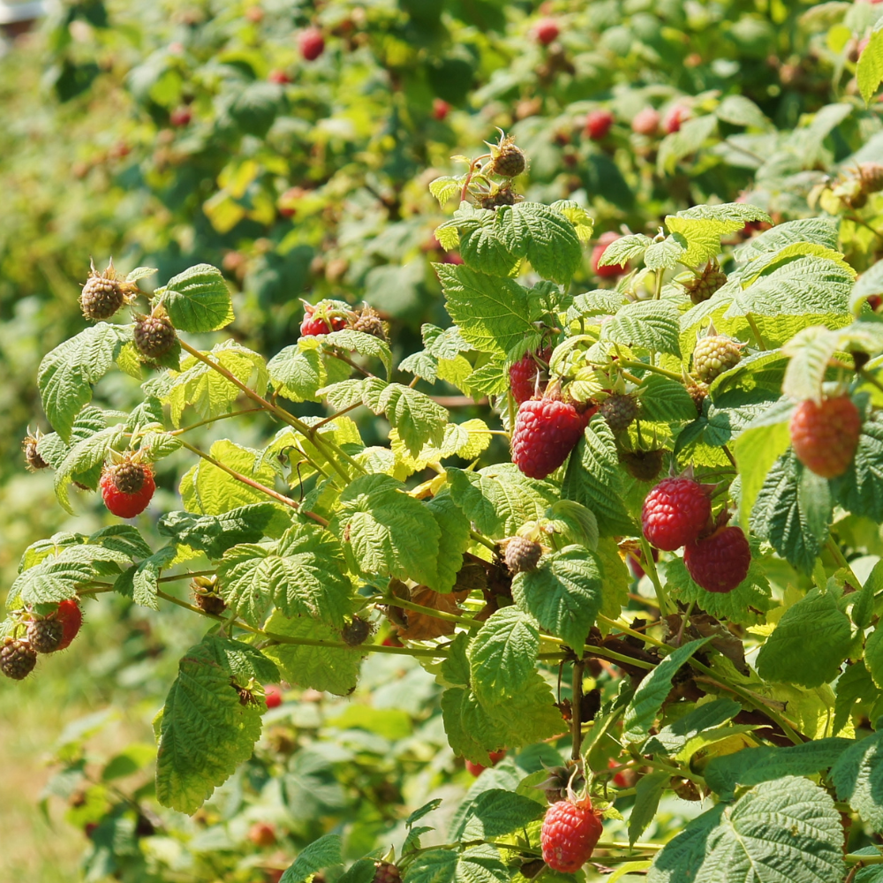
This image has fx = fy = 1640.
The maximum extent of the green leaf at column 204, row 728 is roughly 57 mm.
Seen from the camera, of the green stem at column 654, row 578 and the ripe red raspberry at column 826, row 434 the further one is the green stem.
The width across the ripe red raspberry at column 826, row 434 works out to 19 mm.
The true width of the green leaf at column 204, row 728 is 32 mm.
